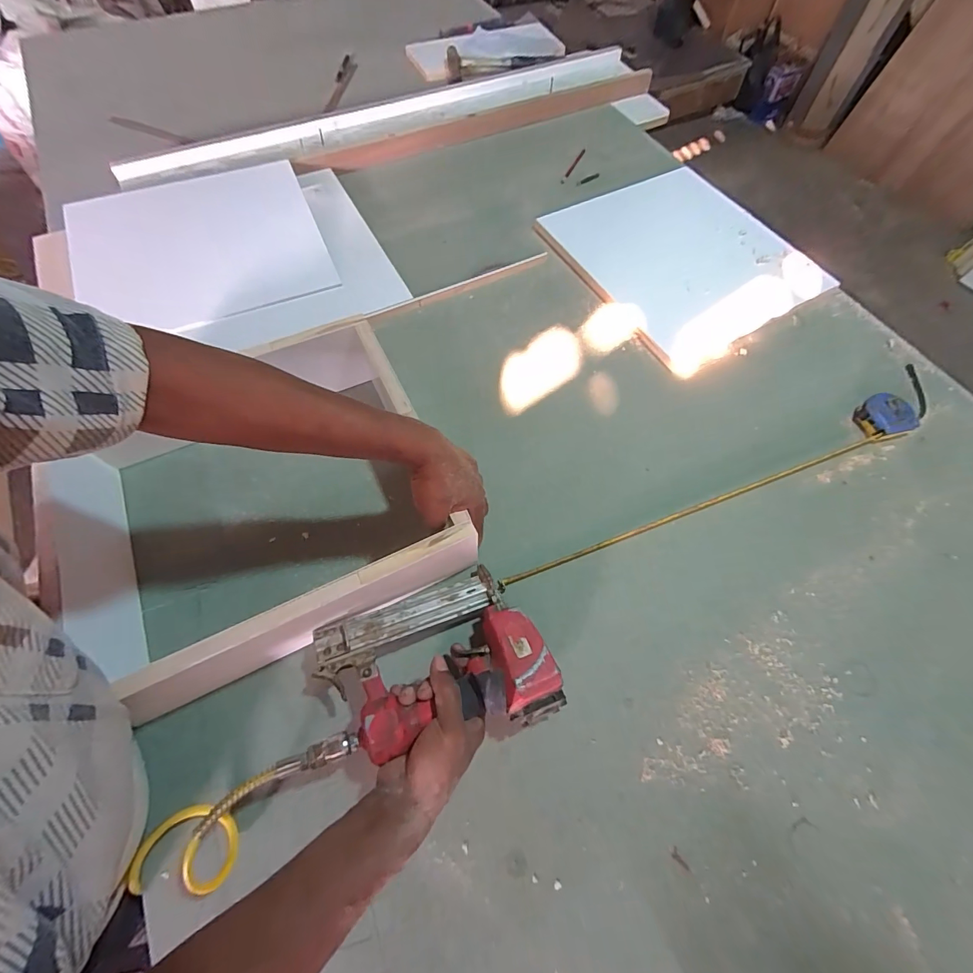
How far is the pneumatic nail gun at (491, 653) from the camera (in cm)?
44.7
